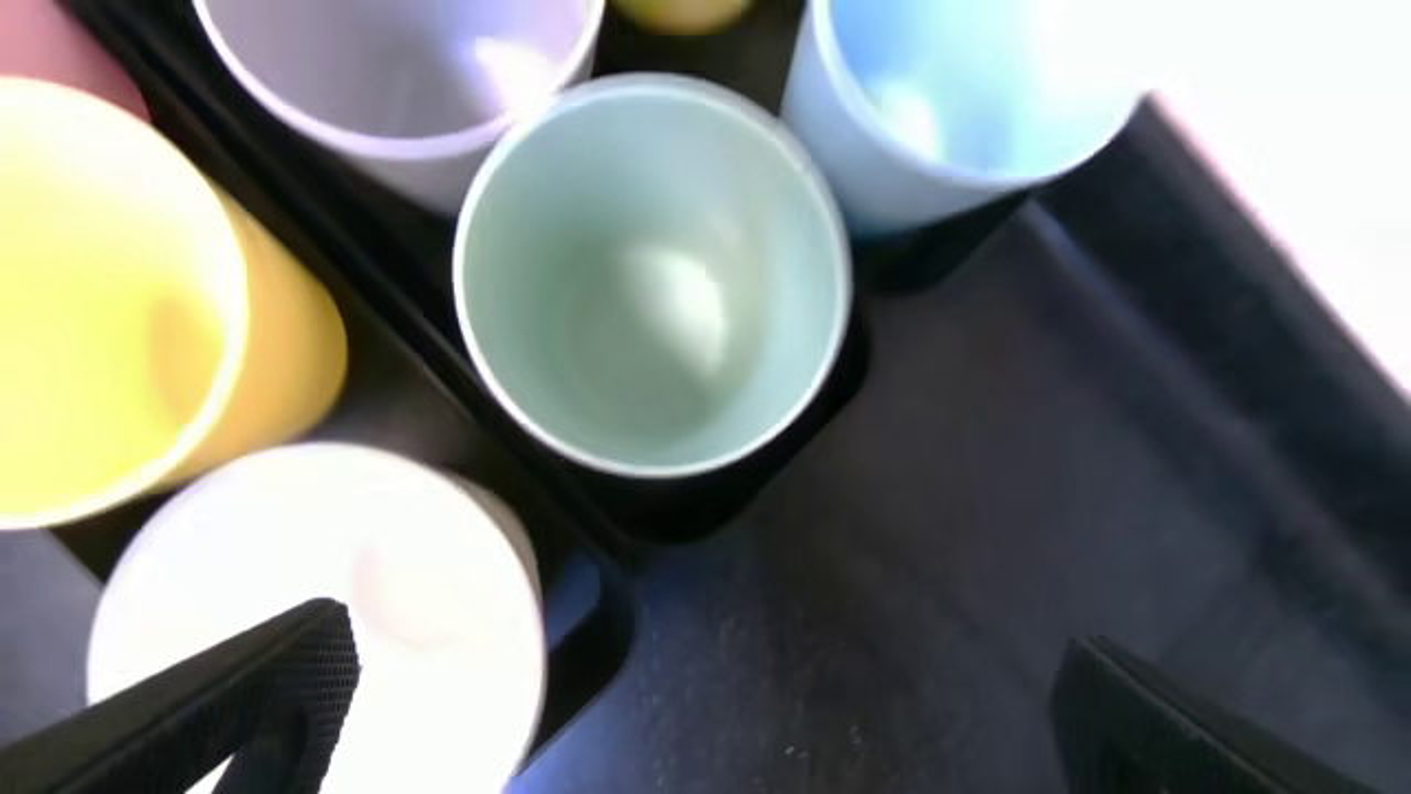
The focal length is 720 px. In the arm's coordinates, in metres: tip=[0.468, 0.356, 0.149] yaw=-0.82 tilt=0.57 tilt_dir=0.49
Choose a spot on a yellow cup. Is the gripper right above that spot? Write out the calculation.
Yellow cup: pixel (173, 345)
Going straight down, the gripper lands at: (643, 538)
Offset right in the image ≈ -0.128 m
Offset up in the image ≈ 0.052 m
Image right, in the arm's axes = (cos(yaw), sin(yaw)) = (cos(-0.82), sin(-0.82)) = (0.682, -0.731)
Image up, in the arm's axes = (-sin(yaw), cos(yaw)) = (0.731, 0.682)
Move = offset right × image right + offset up × image up = -0.128 × (0.682, -0.731) + 0.052 × (0.731, 0.682) = (-0.049, 0.129) m
Target = tip + move = (0.468, 0.356) + (-0.049, 0.129) = (0.419, 0.485) m
Distance to move = √((-0.049)² + 0.129²) = 0.138 m
Lined up (within 0.02 m)? 0.138 ≥ 0.02, so no
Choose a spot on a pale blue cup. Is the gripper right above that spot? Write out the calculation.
Pale blue cup: pixel (653, 274)
Going straight down, the gripper lands at: (643, 538)
Offset right in the image ≈ 0.001 m
Offset up in the image ≈ 0.077 m
Image right, in the arm's axes = (cos(yaw), sin(yaw)) = (cos(-0.82), sin(-0.82)) = (0.682, -0.731)
Image up, in the arm's axes = (-sin(yaw), cos(yaw)) = (0.731, 0.682)
Move = offset right × image right + offset up × image up = 0.001 × (0.682, -0.731) + 0.077 × (0.731, 0.682) = (0.057, 0.052) m
Target = tip + move = (0.468, 0.356) + (0.057, 0.052) = (0.525, 0.408) m
Distance to move = √(0.057² + 0.052²) = 0.077 m
Lined up (within 0.02 m)? 0.077 ≥ 0.02, so no
